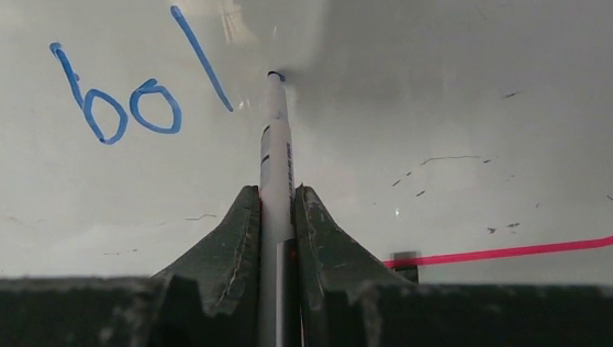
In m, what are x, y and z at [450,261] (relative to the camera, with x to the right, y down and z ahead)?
(0.077, 0.047, 0.261)

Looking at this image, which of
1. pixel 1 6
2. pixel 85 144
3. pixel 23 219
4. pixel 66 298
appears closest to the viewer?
pixel 66 298

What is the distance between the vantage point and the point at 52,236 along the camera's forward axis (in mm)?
244

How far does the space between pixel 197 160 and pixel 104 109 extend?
45mm

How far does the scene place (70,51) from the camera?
171mm

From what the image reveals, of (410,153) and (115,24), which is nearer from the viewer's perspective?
(115,24)

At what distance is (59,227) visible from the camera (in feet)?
0.786

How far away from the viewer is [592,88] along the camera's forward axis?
187 mm

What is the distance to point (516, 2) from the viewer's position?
16.3 cm

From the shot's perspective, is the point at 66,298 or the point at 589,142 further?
the point at 589,142

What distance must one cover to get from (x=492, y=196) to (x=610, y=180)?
2.03 inches

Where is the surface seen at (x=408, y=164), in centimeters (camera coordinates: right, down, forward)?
(4.5, -0.4, 21.3)

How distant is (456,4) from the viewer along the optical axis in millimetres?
163

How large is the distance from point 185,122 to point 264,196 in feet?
0.273

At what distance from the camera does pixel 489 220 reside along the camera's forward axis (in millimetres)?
239

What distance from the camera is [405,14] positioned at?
165 millimetres

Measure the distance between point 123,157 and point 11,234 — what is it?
0.298 feet

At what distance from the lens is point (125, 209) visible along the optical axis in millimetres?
231

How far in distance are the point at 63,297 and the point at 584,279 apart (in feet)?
0.969

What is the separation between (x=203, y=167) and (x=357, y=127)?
71 mm

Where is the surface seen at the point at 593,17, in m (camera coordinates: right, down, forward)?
(0.101, -0.055, 0.166)

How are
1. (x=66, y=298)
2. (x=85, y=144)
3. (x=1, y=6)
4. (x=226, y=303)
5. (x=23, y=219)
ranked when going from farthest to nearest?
1. (x=23, y=219)
2. (x=85, y=144)
3. (x=1, y=6)
4. (x=226, y=303)
5. (x=66, y=298)

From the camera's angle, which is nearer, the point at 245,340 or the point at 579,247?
the point at 245,340
